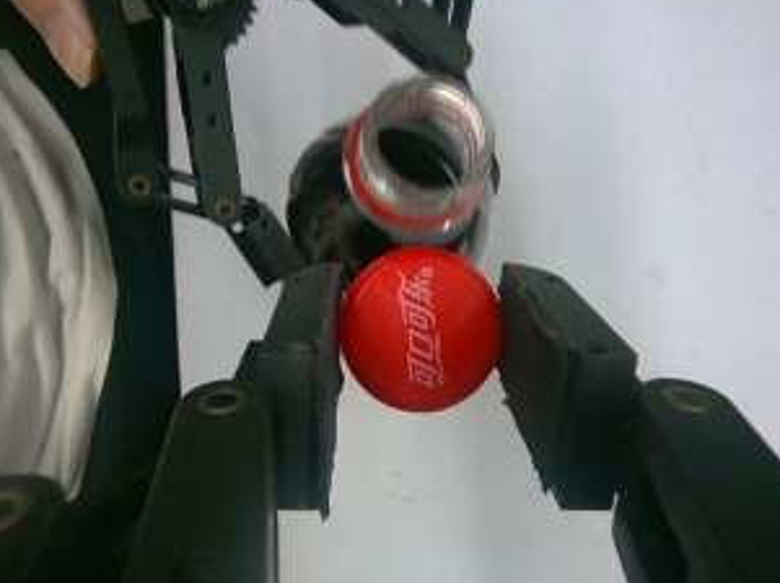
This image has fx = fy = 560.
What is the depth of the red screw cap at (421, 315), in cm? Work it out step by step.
Physical span ≈ 3.0 cm
Endpoints: (421, 247), (421, 410)
Span in pixels = 410 - 247 = 163 px
Depth = focal length * physical span / span in pixels = 560 * 3.0 / 163 = 10.3 cm
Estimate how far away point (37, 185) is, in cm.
32.2
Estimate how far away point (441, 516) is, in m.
0.310
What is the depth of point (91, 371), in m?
0.321
